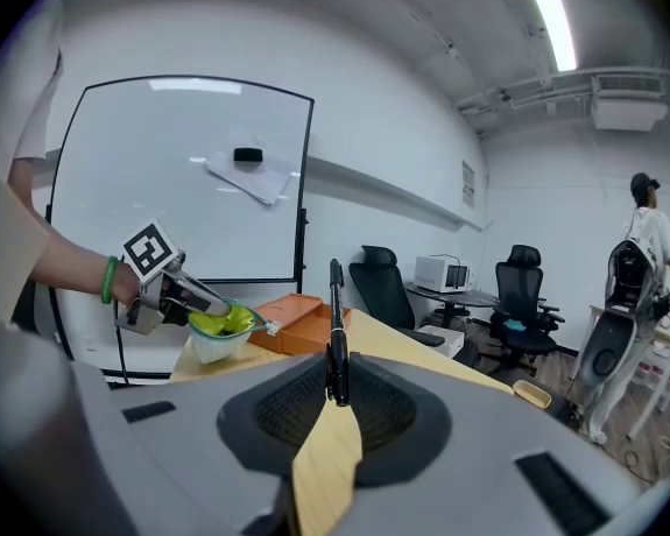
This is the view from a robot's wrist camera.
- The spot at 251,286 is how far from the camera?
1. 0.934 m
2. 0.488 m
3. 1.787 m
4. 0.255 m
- 1
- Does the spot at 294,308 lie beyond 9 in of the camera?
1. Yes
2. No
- 1
